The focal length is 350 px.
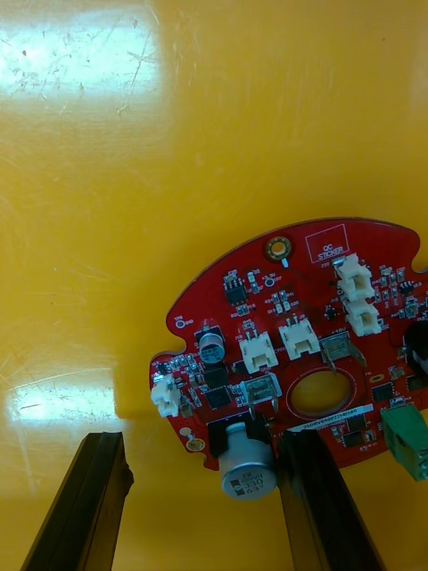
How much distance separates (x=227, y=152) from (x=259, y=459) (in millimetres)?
83

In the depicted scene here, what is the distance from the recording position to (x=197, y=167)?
9.2 centimetres

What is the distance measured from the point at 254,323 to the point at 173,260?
1.13 inches

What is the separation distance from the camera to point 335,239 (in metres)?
0.083

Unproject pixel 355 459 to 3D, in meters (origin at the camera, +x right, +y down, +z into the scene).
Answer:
(0.051, 0.062, 0.118)

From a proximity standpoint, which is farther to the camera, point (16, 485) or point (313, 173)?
point (16, 485)

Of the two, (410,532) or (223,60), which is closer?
(223,60)

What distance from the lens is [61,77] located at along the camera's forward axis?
0.086 metres

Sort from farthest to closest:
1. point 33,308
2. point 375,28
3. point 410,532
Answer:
point 410,532
point 33,308
point 375,28

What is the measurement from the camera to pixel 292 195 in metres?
0.095

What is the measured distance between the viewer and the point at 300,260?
0.085m

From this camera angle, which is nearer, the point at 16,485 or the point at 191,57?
the point at 191,57

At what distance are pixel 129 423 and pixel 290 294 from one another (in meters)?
0.069

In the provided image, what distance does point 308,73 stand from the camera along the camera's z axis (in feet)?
0.282

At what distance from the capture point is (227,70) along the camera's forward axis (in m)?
0.086

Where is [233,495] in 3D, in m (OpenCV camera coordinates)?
(0.008, 0.062, 0.099)

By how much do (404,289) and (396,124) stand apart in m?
0.043

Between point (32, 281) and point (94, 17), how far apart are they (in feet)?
0.229

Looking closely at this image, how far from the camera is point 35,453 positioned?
11.9 cm

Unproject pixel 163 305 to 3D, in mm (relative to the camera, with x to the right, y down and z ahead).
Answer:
(-12, 8, 103)

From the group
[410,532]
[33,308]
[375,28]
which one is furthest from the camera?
[410,532]

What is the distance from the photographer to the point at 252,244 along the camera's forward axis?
0.275 feet

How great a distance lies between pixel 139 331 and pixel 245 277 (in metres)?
0.039
